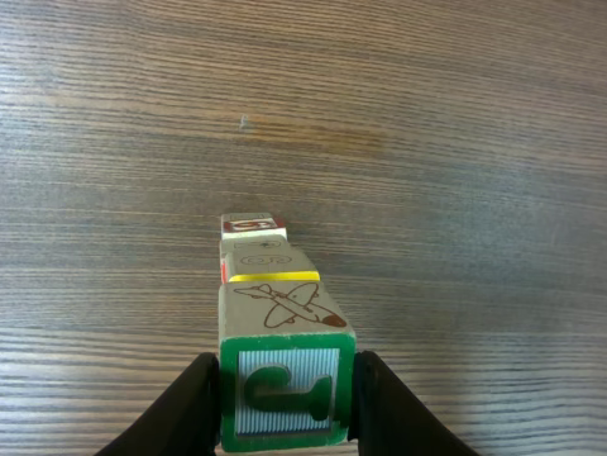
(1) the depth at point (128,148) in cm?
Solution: 22.4
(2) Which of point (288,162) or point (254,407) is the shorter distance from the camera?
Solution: point (254,407)
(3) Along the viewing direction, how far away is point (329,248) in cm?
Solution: 25.9
